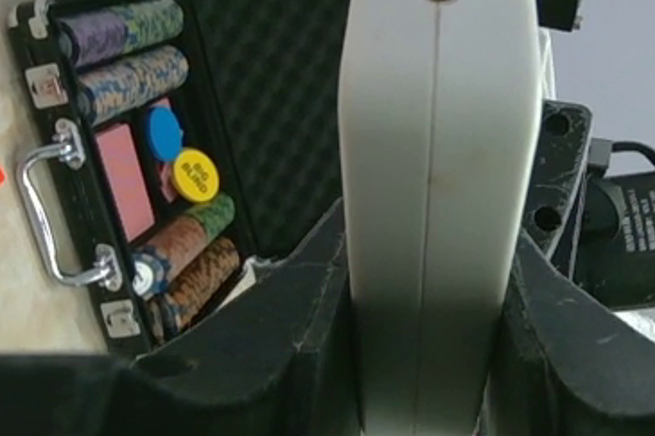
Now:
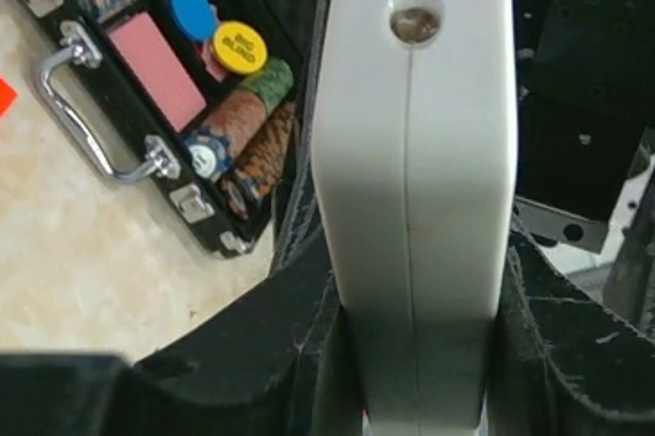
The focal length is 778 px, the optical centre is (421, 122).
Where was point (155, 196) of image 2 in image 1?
[85, 305]
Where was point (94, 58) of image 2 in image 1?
[78, 159]
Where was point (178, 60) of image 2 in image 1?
[142, 175]
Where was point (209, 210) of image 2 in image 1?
[135, 329]
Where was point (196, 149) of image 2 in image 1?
[139, 266]
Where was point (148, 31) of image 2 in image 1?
[124, 142]
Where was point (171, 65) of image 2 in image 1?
[134, 179]
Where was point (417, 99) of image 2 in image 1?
moved
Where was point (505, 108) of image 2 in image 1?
moved
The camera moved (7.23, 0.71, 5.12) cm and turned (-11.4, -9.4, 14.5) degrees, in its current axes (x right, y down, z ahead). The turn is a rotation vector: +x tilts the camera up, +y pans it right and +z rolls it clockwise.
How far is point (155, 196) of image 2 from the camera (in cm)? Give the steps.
In image 1: (85, 305)
Lens distortion: small
Without the rotation = (85, 305) rotated by (11.4, 9.4, -14.5) degrees = (267, 199)
Parallax in x = 267 - 155 = 112 px
Pixels from centre = 267 - 421 = -154 px
Depth = (focal length · move right - pixels from centre · move ahead) / parallax = (778 · 7.23 - (-154) · 5.12) / 112 = (5624.94 - (-788.48)) / 112 = 6413.42 / 112 = 57.3 cm
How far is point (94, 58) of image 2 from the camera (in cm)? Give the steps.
In image 1: (78, 159)
Lens distortion: small
Without the rotation = (78, 159) rotated by (11.4, 9.4, -14.5) degrees = (220, 72)
Parallax in x = 220 - 94 = 126 px
Pixels from centre = 220 - 421 = -201 px
Depth = (focal length · move right - pixels from centre · move ahead) / parallax = (778 · 7.23 - (-201) · 5.12) / 126 = (5624.94 - (-1029.12)) / 126 = 6654.06 / 126 = 52.8 cm
